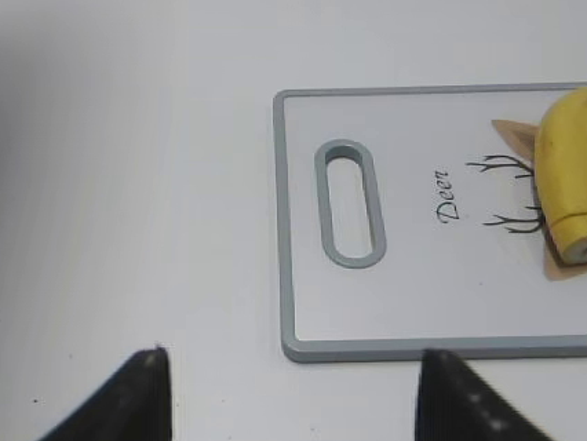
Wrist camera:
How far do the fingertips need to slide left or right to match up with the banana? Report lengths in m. Right by 0.197 m
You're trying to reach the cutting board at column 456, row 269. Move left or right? Right
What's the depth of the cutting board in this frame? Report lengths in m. 0.412 m
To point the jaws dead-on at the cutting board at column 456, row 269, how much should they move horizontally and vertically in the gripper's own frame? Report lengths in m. Right by 0.102 m, down by 0.100 m
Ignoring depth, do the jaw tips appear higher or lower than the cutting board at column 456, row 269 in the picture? Lower
